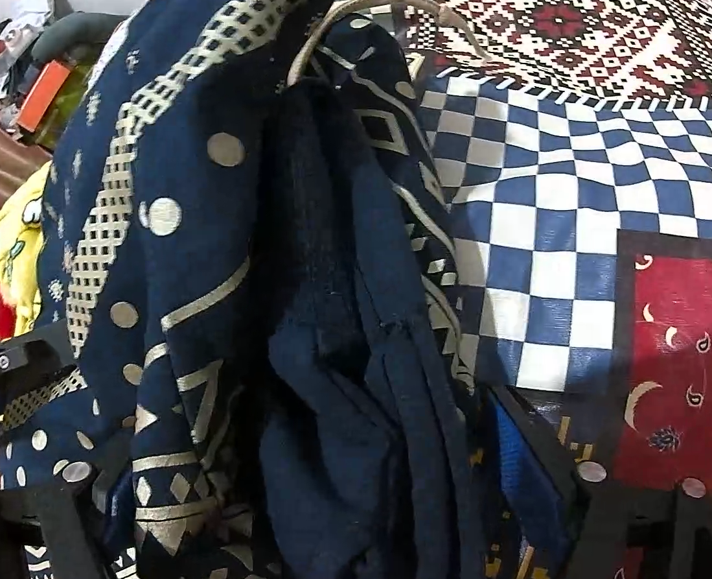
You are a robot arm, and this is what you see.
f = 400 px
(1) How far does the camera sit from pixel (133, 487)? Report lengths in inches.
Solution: around 2.6 in
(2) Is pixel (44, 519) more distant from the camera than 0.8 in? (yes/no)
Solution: yes
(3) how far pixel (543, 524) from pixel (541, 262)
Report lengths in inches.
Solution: around 3.1 in
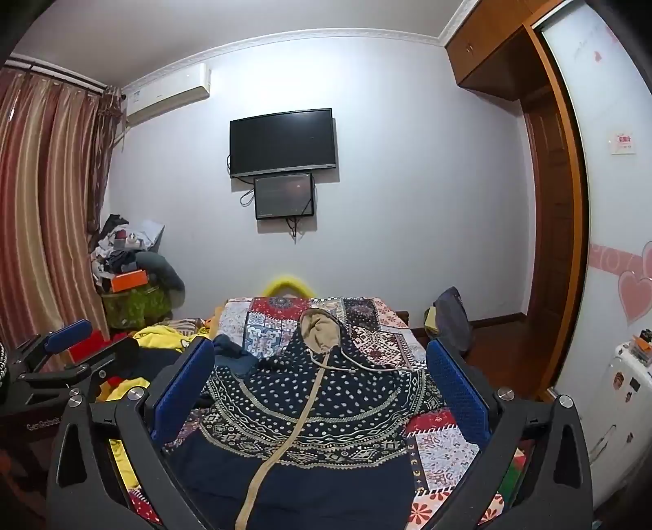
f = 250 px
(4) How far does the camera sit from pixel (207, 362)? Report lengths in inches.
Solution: around 4.2 in
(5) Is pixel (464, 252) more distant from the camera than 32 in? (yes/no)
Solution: yes
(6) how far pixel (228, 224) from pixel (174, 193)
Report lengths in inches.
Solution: around 20.5 in
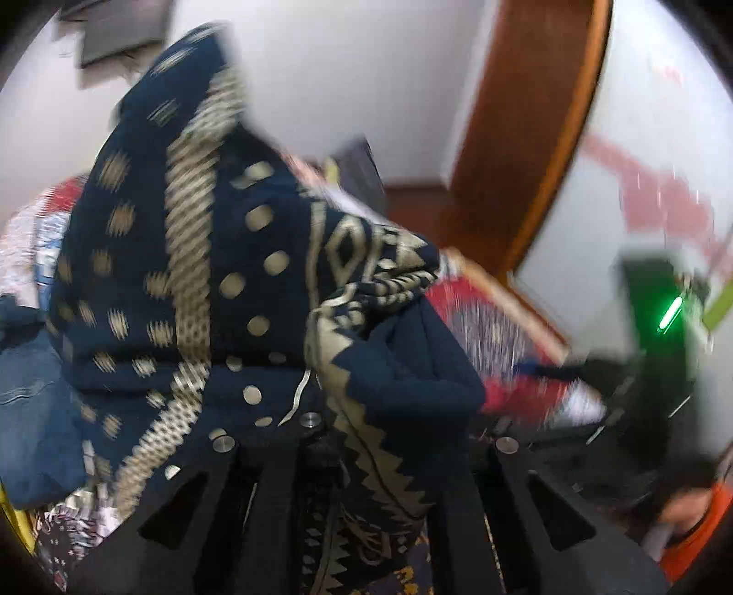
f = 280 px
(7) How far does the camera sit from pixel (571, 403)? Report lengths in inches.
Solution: around 8.3 in
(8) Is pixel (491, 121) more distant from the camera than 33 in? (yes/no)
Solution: yes
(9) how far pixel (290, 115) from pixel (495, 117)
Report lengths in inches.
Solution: around 51.1 in
